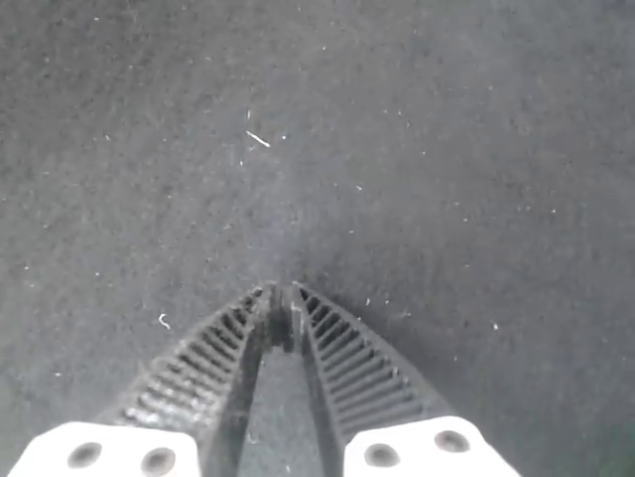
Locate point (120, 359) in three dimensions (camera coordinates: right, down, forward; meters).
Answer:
(-0.068, 0.040, 0.148)

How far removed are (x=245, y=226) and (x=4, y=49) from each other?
4.53 inches

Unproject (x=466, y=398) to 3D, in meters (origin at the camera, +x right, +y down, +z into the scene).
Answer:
(0.042, 0.048, 0.134)

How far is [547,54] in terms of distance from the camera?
139 millimetres

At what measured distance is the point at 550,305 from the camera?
132 millimetres

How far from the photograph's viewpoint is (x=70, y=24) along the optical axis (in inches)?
6.31

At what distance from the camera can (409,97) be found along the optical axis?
0.467ft

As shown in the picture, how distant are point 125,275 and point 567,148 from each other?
0.146 metres

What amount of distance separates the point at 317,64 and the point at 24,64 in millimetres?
108

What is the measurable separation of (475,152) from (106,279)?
0.127 meters

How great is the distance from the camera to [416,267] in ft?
0.453

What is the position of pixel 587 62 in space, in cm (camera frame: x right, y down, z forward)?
(8.0, -5.4, 13.7)

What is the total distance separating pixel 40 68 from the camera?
0.527 feet

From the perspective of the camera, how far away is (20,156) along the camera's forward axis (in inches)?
6.26

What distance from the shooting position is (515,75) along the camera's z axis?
5.49 inches

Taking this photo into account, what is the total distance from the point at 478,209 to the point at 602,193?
0.036 m

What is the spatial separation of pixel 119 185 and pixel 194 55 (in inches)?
2.02

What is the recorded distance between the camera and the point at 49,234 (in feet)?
0.508
